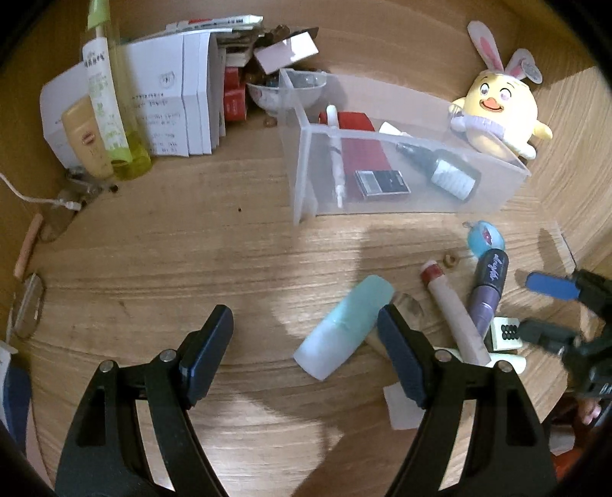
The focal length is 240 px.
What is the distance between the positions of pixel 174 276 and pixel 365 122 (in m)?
0.243

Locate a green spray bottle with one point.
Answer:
(111, 107)

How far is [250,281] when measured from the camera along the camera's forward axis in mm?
143

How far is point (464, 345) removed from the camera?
105 mm

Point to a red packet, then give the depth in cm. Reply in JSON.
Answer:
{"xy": [362, 149], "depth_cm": 12.8}

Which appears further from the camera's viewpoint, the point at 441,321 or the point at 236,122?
the point at 236,122

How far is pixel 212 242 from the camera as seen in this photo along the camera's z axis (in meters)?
0.158

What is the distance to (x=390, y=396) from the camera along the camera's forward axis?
0.311 ft

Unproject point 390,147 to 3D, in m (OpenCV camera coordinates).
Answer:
(0.052, -0.061, 0.128)

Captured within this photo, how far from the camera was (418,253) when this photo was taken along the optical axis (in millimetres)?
169

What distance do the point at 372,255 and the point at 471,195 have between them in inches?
4.99

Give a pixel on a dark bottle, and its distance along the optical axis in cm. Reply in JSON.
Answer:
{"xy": [439, 168], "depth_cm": 14.9}

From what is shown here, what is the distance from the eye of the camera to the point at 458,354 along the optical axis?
109 millimetres

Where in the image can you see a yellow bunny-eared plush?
(501, 111)

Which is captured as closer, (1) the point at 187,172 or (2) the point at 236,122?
(1) the point at 187,172

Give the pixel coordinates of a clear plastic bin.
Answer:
(493, 161)

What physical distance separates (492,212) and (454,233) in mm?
97

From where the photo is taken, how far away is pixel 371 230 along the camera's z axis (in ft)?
0.586

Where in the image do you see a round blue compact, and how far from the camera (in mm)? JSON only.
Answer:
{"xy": [485, 237], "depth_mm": 166}

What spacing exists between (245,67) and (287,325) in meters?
0.289

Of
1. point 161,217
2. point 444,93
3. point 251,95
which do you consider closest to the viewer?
point 161,217

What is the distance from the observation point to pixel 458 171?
0.501 feet

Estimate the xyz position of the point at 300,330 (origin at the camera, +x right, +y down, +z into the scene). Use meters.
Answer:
(-0.003, 0.047, 0.129)
